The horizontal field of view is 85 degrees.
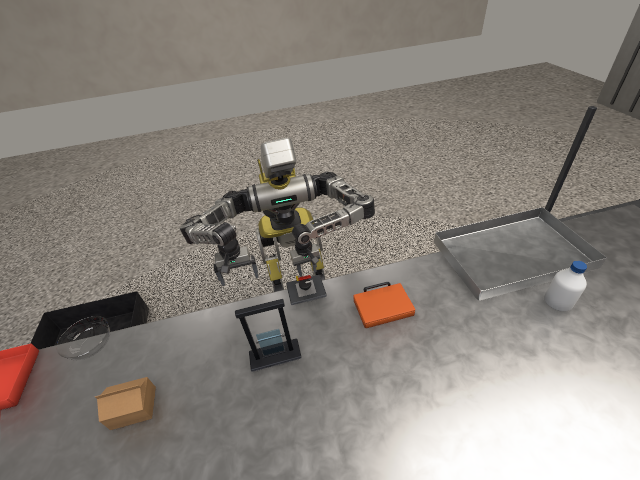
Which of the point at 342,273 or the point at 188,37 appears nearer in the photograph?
the point at 342,273

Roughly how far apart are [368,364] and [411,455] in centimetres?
29.2

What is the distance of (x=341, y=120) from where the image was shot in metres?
4.794

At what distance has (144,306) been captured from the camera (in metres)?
2.488

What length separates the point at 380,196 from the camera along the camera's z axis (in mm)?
3378

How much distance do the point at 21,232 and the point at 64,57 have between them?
430.8 cm

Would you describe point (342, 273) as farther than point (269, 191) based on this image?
Yes

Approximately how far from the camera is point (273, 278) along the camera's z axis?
6.239 feet

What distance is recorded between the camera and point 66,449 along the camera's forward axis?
105.9 centimetres

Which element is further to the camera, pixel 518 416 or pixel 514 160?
pixel 514 160

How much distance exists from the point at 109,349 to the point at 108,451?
0.385 meters

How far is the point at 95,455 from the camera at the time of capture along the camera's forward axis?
1.040m

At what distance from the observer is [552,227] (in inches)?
62.96

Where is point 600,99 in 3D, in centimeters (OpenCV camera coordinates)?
(363.0, -181.8, 448.5)

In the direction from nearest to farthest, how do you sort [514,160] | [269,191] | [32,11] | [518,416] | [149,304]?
1. [518,416]
2. [269,191]
3. [149,304]
4. [514,160]
5. [32,11]

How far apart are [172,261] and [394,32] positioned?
6.657 m

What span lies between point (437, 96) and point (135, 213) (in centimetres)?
438.5

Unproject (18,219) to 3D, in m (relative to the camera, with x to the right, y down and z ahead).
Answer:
(-3.143, -0.214, 3.612)

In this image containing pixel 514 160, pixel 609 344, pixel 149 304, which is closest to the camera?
pixel 609 344

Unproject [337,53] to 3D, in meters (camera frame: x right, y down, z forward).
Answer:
(0.357, -3.801, 7.062)

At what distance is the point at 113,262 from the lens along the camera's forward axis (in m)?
2.983

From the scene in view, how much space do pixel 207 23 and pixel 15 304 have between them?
5627 mm

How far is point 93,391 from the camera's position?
46.97 inches
